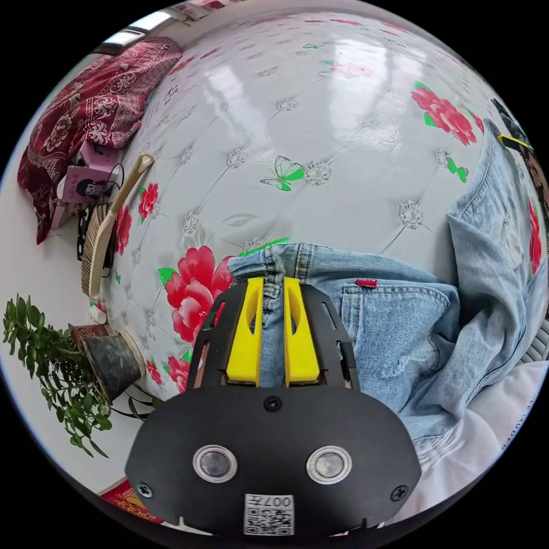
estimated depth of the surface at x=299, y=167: 0.161 meters.
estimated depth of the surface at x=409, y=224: 0.135 meters.
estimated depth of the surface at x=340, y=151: 0.144 meters.
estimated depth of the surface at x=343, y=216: 0.155 meters.
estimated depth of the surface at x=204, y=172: 0.197 meters.
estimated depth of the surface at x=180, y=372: 0.275 meters.
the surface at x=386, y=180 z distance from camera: 0.135 meters.
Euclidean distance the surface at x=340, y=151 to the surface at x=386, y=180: 0.064 meters.
